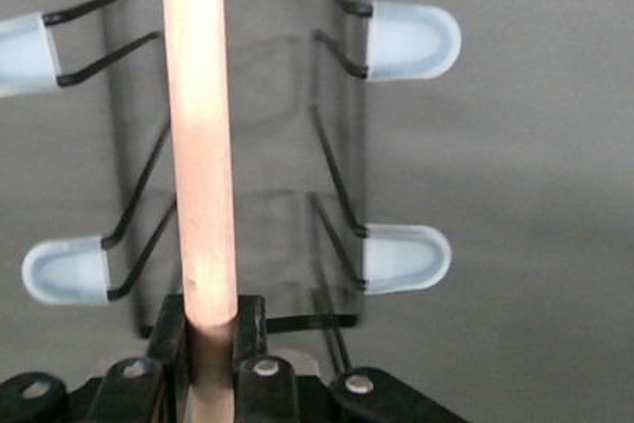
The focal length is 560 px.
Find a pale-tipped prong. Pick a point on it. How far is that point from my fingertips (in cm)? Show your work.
Where the fingertips would meet: pixel (215, 353), depth ≈ 16.4 cm
Pale-tipped prong: pixel (408, 258), depth ≈ 16.4 cm
Forward = object depth − fingertip depth = 16.4 − 16.4 = 0.0 cm
Right of the fingertips ≈ 5.7 cm
Down from the fingertips ≈ -2.8 cm
Straight-line distance = √(forward² + right² + down²) = √(0.0² + 5.7² + (-2.8)²) = 6.4 cm
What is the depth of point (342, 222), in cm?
32.6
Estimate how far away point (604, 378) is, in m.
0.348
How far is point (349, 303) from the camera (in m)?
0.337
